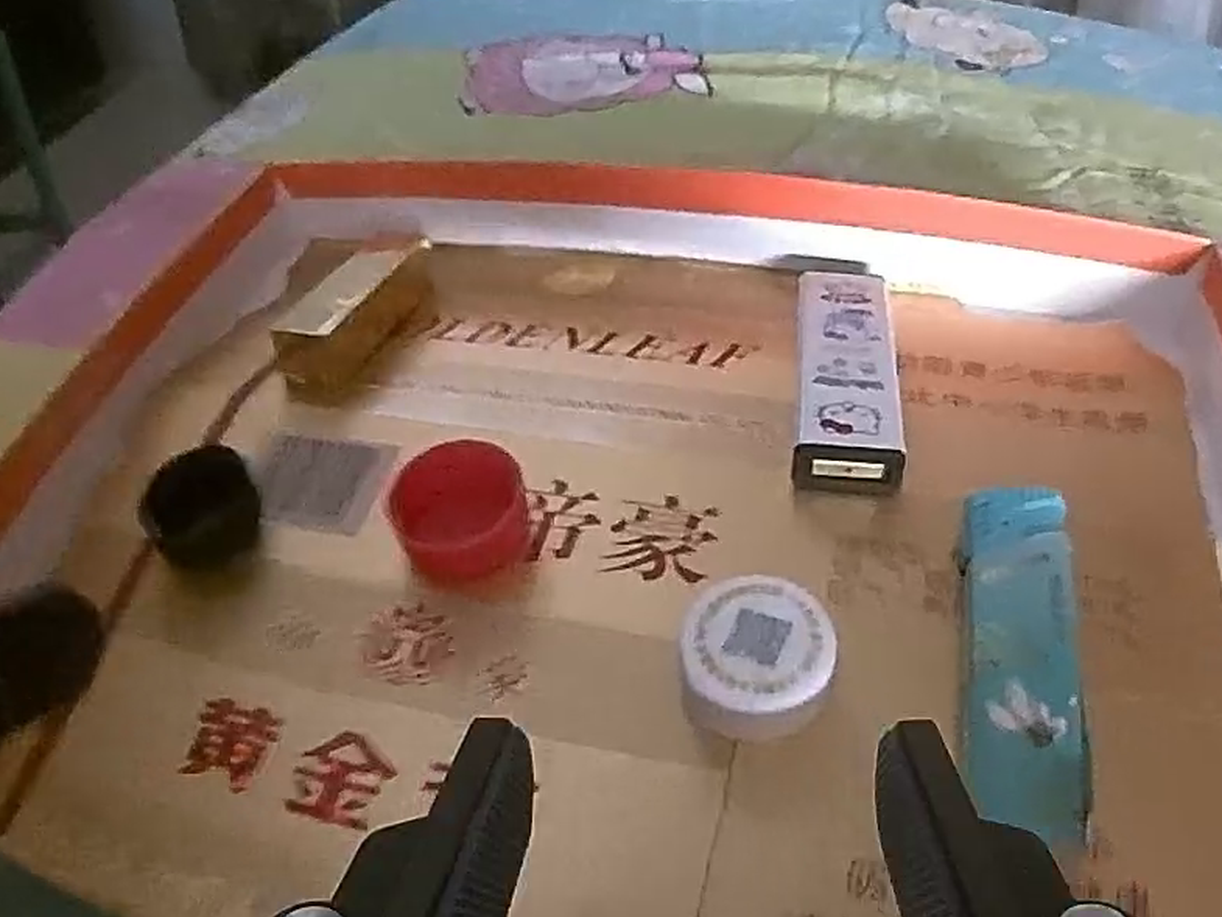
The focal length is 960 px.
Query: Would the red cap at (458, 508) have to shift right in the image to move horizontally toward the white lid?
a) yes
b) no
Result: a) yes
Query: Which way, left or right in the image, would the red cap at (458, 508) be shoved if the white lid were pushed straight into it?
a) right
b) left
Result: b) left
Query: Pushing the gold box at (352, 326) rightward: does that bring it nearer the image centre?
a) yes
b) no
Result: a) yes
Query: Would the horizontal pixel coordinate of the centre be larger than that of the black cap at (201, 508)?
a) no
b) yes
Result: b) yes
